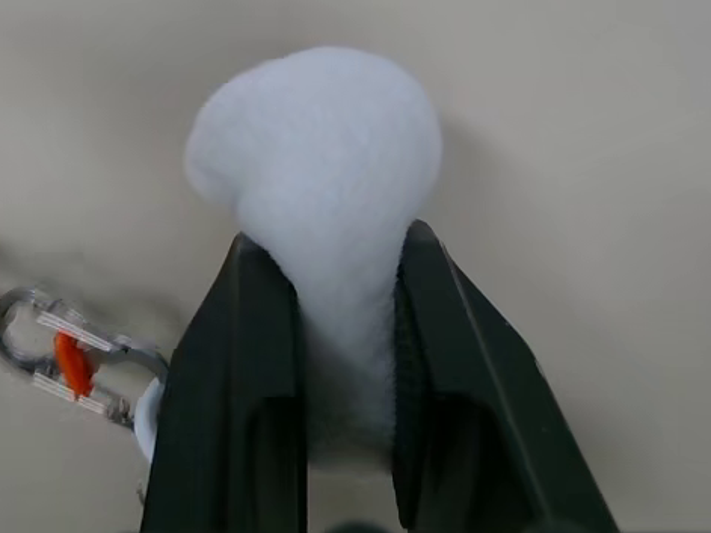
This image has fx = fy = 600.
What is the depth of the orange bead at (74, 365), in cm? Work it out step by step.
Physical span ≈ 1.3 cm
Edges: (60, 333), (88, 395)
Span in the image = √((88 - 60)² + (395 - 333)²) = 68 px
Distance = focal length × physical span / span in the image = 600 × 1.3 / 68 = 11.5 cm
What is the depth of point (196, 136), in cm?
8.5
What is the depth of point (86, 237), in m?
0.120
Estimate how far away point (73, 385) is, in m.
0.106
